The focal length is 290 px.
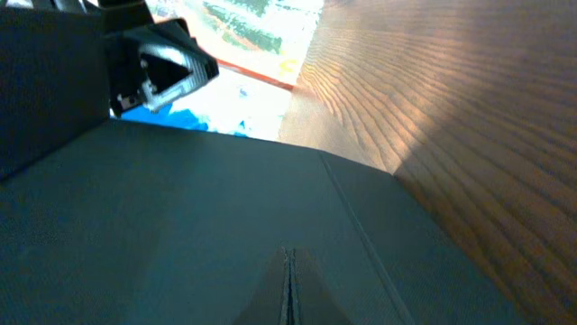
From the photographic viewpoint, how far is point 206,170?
0.189 meters

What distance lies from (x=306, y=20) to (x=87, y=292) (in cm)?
91.3

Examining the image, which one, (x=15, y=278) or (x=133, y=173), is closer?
(x=15, y=278)

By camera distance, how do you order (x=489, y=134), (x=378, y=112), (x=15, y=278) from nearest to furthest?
1. (x=15, y=278)
2. (x=489, y=134)
3. (x=378, y=112)

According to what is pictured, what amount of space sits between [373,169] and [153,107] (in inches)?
8.47

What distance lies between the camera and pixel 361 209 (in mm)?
198

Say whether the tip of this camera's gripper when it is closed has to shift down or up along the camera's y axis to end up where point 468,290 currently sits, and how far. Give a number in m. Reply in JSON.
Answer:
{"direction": "down", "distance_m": 0.032}

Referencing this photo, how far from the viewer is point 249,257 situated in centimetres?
12.6

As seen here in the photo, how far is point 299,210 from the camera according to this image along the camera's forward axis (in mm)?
172

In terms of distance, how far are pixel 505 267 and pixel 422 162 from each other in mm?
107

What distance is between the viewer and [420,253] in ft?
0.557

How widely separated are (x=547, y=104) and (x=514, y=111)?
0.73 inches

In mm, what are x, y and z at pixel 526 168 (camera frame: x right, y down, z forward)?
(136, 4, 163)

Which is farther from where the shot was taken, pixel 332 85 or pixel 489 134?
pixel 332 85

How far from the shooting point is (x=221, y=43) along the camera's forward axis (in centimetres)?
88.9

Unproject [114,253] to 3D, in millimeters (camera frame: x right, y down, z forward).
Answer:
(-65, 35, 110)

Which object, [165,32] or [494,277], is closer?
[494,277]

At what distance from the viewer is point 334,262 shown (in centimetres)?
13.8

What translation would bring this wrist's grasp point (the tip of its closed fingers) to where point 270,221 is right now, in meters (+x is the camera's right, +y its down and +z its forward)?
(-0.008, -0.003, 0.060)

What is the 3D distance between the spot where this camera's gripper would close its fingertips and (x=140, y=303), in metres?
0.048

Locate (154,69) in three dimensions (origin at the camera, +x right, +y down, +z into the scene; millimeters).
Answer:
(-112, -78, 248)

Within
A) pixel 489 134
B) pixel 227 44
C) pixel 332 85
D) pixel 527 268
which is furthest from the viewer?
pixel 227 44

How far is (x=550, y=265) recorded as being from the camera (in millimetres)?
141

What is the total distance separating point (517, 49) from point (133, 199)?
0.248m

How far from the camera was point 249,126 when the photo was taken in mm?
985

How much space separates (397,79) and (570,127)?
193mm

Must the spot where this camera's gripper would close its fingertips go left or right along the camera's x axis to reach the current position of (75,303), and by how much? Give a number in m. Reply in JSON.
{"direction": "left", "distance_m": 0.064}
